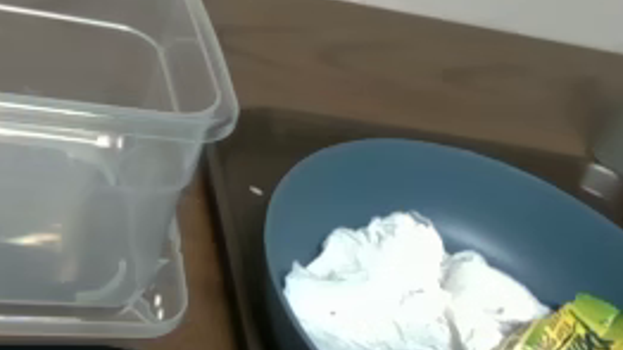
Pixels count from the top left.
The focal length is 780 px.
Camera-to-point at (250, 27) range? 56.7 centimetres
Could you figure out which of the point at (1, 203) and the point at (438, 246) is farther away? The point at (438, 246)
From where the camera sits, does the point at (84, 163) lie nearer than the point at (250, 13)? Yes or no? Yes
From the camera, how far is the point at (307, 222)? 35.1 centimetres
